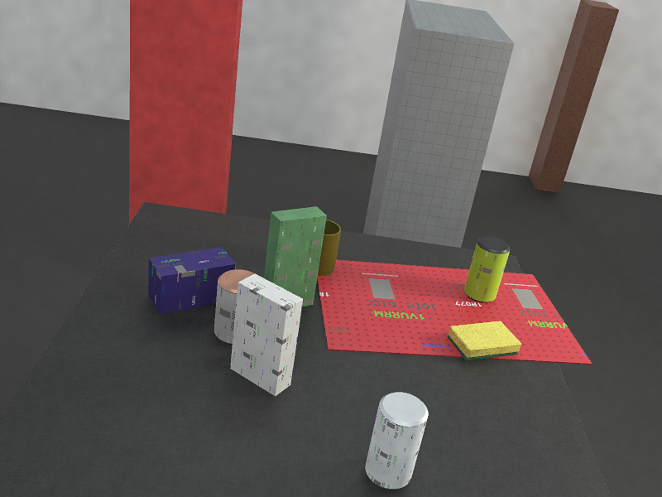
Q: does the can at (486, 269) sit further than 3m away from the lens
True or false?
A: false
Q: Is the surface at (2, 433) more in the foreground than the surface at (496, 265)? True or false?
A: true
Q: Depth of the box at (187, 278) from the viewer? Reply in plain English.
A: Somewhere near 1.2m.
Q: How far into the scene is the surface at (191, 85), counting from the camera? Reply in plain English.
A: Somewhere near 2.3m.
Q: Which object has the greater depth, the surface at (198, 257) or the surface at (247, 352)? Reply in plain English.
A: The surface at (198, 257).
Q: At what distance from the camera does the surface at (293, 264) appear? Reply in plain English.
A: Its depth is about 1.3m.
Q: is the camera less than 3m away from the surface at (209, 346)
True or false?
A: true
Q: How far is the box at (187, 278) located from the can at (486, 269)? Reply in plain English.
A: Best guess: 0.6m.
